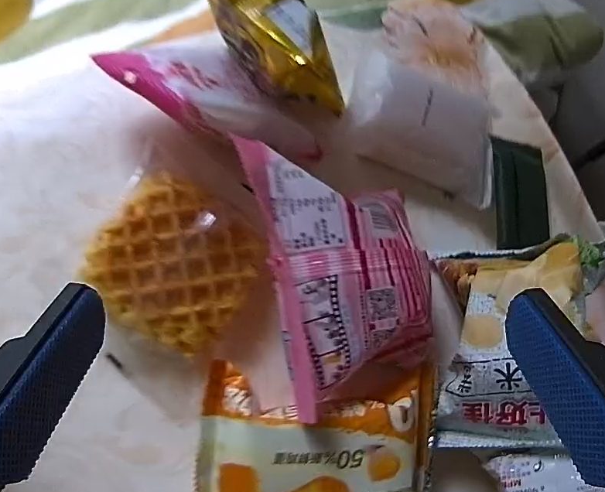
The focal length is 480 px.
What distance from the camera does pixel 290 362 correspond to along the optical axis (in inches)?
7.66

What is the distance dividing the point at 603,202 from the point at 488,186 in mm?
685

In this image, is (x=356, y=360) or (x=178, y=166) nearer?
(x=356, y=360)

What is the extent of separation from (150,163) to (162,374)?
114 mm

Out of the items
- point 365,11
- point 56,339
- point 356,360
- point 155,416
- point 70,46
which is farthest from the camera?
point 70,46

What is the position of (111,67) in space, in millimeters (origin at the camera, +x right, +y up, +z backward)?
(-103, 91, -226)

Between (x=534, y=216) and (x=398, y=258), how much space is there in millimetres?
128

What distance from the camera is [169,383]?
0.235m

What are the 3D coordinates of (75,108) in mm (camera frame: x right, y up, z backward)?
(-146, 82, -270)

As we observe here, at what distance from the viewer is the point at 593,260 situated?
20.4 centimetres

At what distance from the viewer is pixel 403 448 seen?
19.7cm

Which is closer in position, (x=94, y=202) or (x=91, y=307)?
(x=91, y=307)

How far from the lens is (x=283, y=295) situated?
0.652ft

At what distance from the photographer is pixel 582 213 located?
283mm

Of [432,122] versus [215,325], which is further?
[432,122]

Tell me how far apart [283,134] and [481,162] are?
124 mm

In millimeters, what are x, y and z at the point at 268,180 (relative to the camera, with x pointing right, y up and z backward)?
(-15, 28, -206)

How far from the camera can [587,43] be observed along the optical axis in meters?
0.519

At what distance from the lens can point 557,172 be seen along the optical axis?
11.67 inches

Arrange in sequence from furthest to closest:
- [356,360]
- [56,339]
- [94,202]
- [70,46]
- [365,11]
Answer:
1. [70,46]
2. [365,11]
3. [94,202]
4. [356,360]
5. [56,339]

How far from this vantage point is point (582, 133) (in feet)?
2.525

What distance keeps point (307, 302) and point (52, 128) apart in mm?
196

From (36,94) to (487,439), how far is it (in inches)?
13.18
